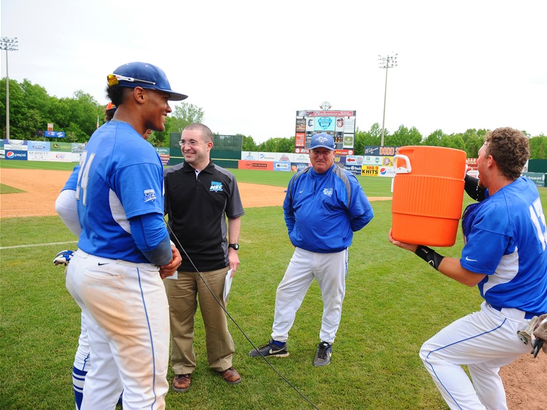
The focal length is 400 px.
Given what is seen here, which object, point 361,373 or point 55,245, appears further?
point 55,245

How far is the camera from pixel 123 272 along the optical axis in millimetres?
2292

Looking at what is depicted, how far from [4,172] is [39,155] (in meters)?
21.8

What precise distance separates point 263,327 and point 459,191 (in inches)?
131

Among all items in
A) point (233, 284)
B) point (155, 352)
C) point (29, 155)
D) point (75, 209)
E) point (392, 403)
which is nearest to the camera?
point (155, 352)

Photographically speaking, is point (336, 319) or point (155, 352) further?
point (336, 319)

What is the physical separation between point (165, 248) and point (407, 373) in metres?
2.92

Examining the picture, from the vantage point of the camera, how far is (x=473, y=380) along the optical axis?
2.80 meters

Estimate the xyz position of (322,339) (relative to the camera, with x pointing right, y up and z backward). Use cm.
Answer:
(53, -144, -427)

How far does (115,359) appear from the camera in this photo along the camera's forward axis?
2.30 meters

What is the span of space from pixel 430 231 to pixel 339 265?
6.35ft

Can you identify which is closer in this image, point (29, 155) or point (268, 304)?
point (268, 304)

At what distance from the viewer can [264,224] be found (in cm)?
1212

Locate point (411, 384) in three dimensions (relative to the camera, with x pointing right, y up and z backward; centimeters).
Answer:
(131, -171, -373)

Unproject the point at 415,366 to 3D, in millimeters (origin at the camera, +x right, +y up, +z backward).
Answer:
(1474, -1675, -4064)

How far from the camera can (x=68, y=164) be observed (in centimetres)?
4409

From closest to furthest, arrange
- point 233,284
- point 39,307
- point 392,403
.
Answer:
point 392,403 < point 39,307 < point 233,284

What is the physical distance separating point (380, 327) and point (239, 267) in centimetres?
316

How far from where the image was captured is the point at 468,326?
254cm

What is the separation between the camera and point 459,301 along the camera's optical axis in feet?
19.7

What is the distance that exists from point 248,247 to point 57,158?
4566 cm

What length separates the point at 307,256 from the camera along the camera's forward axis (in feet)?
14.1

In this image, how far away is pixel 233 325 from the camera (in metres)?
5.03
